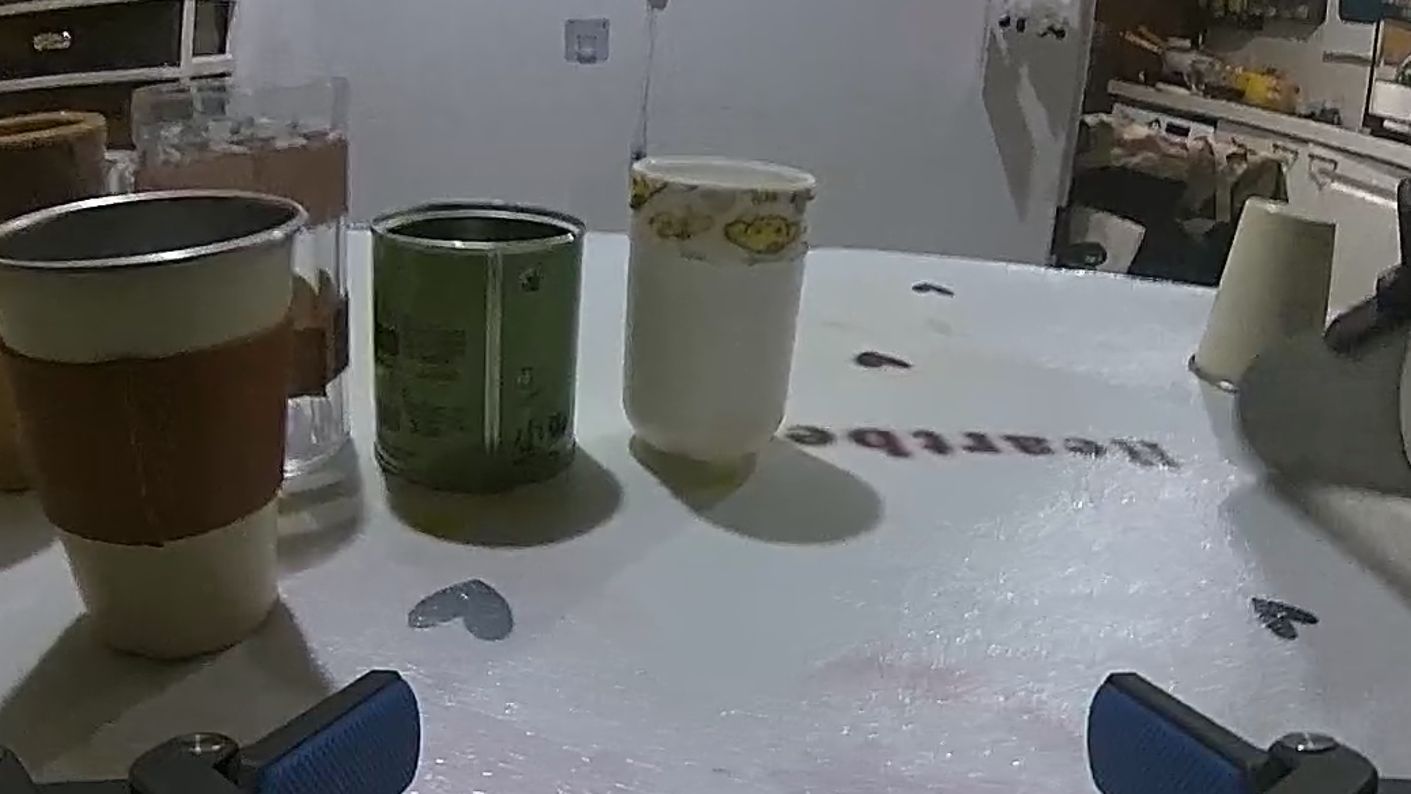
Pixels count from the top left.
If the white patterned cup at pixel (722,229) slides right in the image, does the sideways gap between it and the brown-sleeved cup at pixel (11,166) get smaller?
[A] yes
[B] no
B
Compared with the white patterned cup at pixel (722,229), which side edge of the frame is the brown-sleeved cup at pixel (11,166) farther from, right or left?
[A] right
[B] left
A
